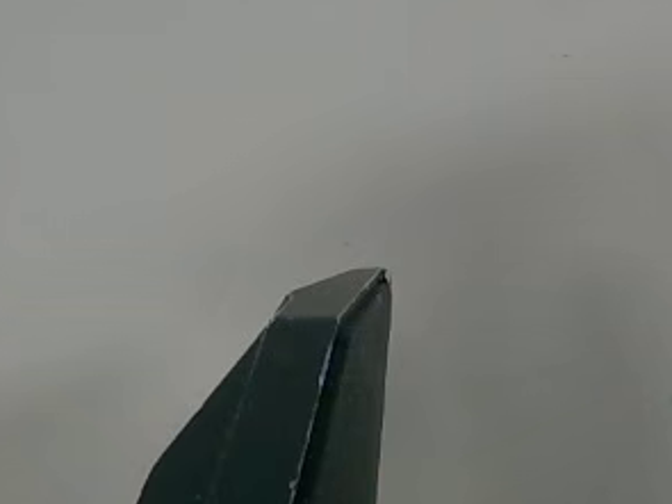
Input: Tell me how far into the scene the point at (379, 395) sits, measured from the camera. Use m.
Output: 0.09 m.
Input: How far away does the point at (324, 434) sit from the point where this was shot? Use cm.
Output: 7 cm.
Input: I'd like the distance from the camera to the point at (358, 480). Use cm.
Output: 8 cm.
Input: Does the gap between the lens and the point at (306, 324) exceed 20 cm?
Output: No.
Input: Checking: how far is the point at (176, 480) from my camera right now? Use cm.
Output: 7 cm.
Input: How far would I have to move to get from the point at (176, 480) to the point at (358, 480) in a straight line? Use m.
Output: 0.02 m.
